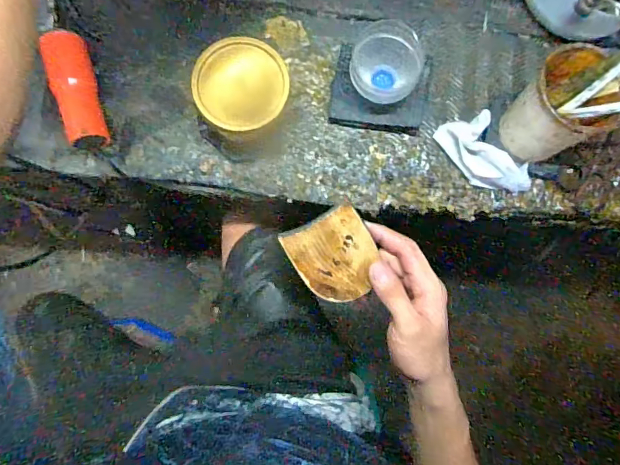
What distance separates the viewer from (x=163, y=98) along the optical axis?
0.523m

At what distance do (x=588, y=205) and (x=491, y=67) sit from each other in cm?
21.5

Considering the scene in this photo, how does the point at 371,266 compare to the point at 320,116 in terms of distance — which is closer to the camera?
the point at 371,266

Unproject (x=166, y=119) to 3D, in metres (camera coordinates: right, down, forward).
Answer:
(-0.169, -0.134, 0.519)

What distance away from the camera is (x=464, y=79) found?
1.746 feet

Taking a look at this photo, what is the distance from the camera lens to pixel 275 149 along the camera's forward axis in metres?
0.512

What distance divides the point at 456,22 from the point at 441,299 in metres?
0.377

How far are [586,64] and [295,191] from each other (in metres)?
0.348

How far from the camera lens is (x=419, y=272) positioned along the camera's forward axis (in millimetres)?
375

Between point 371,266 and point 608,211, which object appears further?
point 608,211

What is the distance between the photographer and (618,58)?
0.419 meters

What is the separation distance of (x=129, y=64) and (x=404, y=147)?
1.122ft

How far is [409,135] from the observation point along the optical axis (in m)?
0.522

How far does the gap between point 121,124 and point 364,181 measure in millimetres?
294

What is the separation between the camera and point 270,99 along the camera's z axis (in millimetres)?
439

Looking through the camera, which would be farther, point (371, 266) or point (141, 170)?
point (141, 170)

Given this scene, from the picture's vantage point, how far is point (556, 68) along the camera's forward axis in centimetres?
46.2

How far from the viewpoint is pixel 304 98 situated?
1.745 ft

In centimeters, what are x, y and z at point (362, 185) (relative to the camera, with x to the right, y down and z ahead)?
(6.5, -5.7, 51.7)

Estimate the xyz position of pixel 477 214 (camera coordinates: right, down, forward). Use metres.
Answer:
(0.208, -0.023, 0.514)

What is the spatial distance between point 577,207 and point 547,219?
39mm
